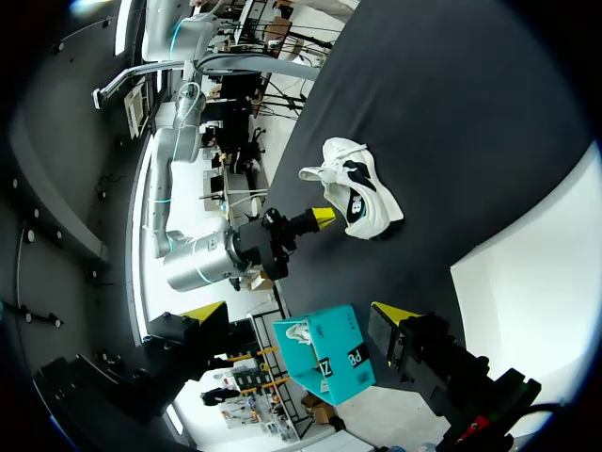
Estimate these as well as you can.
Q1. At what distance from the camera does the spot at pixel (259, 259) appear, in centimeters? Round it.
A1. 37

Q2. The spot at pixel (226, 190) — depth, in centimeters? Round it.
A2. 333

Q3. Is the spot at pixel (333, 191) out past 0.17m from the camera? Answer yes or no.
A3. Yes

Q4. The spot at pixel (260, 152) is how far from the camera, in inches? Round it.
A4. 141

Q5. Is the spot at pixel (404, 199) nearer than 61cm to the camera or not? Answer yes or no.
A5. Yes

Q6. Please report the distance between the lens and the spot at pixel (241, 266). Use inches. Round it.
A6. 14

